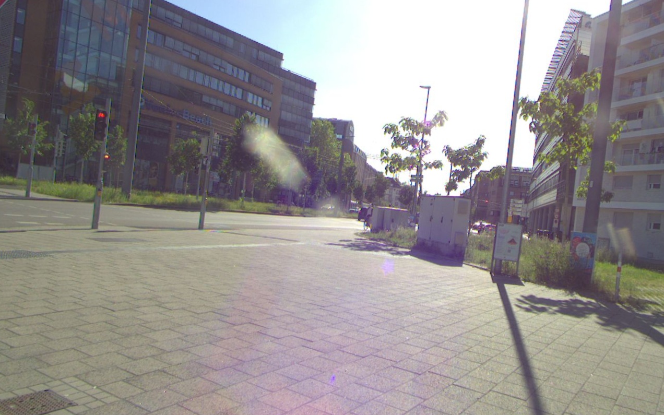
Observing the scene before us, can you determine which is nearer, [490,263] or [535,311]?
[535,311]

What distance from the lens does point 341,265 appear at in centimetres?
1151

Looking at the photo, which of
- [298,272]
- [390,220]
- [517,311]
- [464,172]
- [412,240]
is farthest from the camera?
[464,172]

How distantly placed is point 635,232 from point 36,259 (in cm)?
4344

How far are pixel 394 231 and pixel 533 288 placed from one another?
45.4ft

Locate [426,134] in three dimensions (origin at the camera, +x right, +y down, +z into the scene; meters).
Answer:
(4.37, -3.23, 23.48)

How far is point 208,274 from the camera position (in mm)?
8633

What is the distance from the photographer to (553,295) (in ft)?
31.9

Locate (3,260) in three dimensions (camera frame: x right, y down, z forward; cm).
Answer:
(-497, 79, 850)

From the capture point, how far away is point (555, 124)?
559 inches

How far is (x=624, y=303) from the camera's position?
9.37 meters

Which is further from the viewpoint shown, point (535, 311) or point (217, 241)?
point (217, 241)

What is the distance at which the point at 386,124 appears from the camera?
23629 millimetres

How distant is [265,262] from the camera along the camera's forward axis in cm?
1088

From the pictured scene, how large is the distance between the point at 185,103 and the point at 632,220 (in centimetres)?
6422

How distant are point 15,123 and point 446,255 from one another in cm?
5052

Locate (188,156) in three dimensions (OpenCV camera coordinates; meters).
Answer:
(-14.32, -4.96, 54.22)

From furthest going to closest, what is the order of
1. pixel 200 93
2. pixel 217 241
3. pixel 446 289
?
pixel 200 93, pixel 217 241, pixel 446 289

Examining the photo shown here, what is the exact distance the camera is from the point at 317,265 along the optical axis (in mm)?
11170

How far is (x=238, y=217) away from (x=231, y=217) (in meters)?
1.59

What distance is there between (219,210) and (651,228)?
109ft

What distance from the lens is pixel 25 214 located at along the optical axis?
1736cm

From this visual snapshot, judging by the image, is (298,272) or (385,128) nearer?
(298,272)
